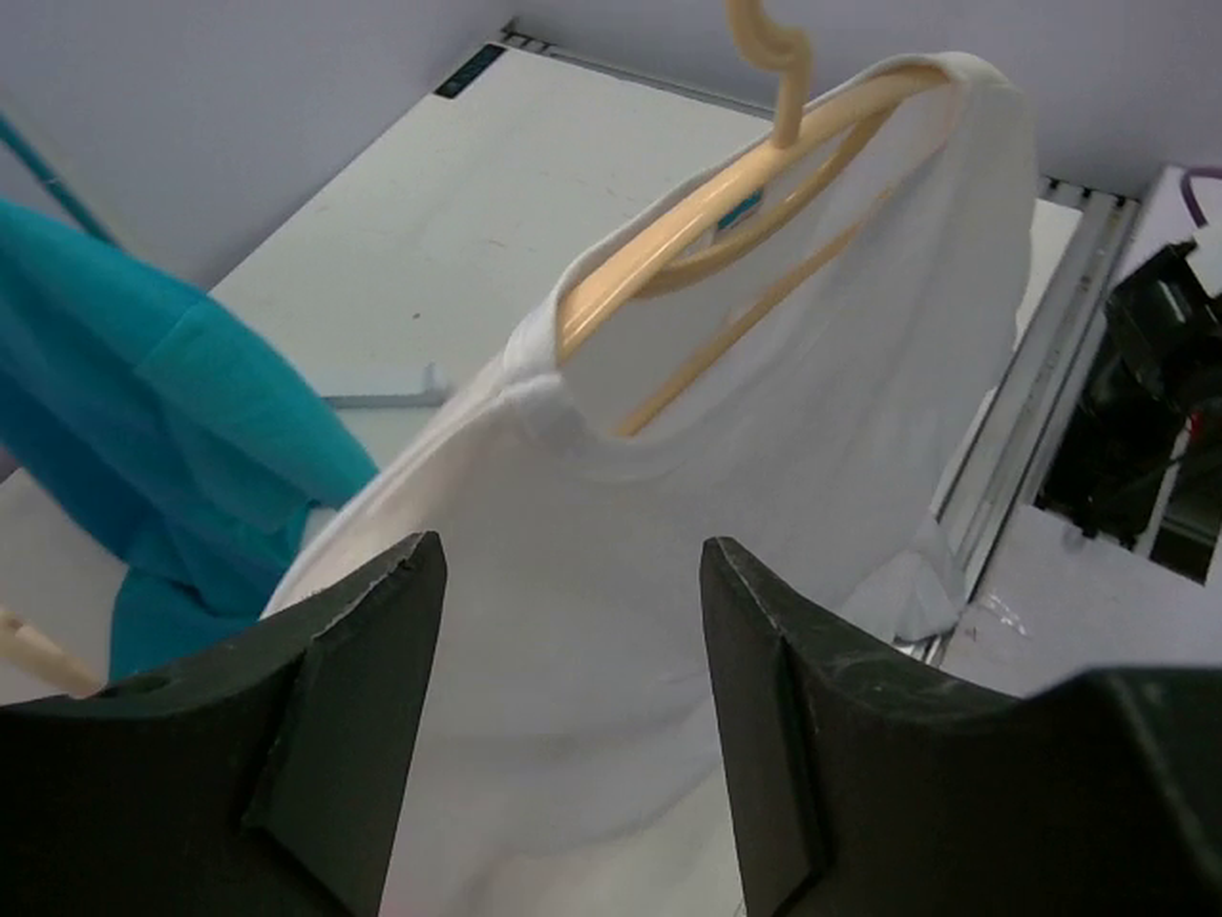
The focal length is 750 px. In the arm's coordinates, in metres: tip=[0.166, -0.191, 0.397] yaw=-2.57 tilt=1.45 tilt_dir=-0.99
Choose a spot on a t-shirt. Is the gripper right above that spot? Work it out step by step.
T-shirt: at (791, 396)
Going straight down, the gripper lands at: (651, 809)
Gap right in the picture ≈ 0.072 m
Gap up in the picture ≈ 0.120 m
Picture right, in the arm's axes = (cos(yaw), sin(yaw)) = (cos(-2.57), sin(-2.57)) = (-0.841, -0.541)
Picture up, in the arm's axes = (-sin(yaw), cos(yaw)) = (0.541, -0.841)
Move = gap right × picture right + gap up × picture up = 0.072 × (-0.841, -0.541) + 0.120 × (0.541, -0.841) = (0.004, -0.140) m
Goal = tip + move = (0.166, -0.191) + (0.004, -0.140) = (0.170, -0.331) m
Length of the move = √(0.004² + (-0.140)²) = 0.140 m
Lined up (within 0.02 m)? 0.140 ≥ 0.02, so no
